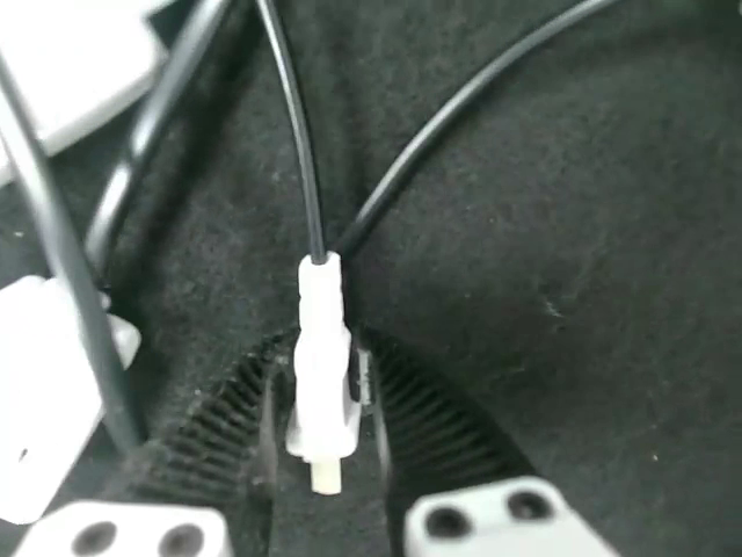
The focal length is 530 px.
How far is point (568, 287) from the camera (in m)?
0.12
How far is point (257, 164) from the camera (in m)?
0.10
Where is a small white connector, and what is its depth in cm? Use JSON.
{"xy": [326, 417], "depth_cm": 11.3}
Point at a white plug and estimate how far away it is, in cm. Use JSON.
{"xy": [50, 397], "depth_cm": 10.6}
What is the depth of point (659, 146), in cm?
10.3
